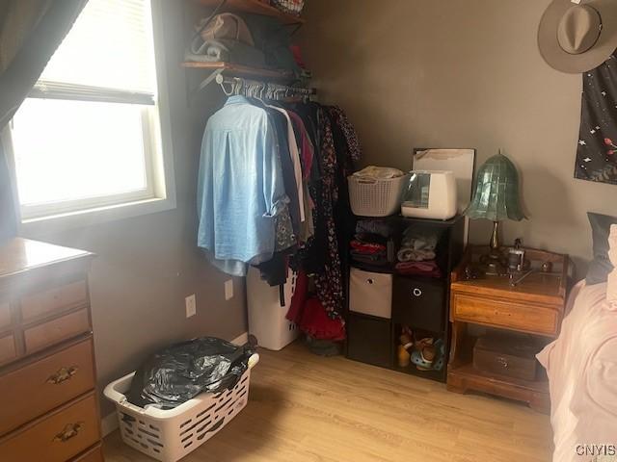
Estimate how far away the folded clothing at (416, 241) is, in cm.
260.7
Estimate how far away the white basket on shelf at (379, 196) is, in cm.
261.1
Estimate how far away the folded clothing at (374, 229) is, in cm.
279.9
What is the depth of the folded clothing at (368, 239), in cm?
277.0
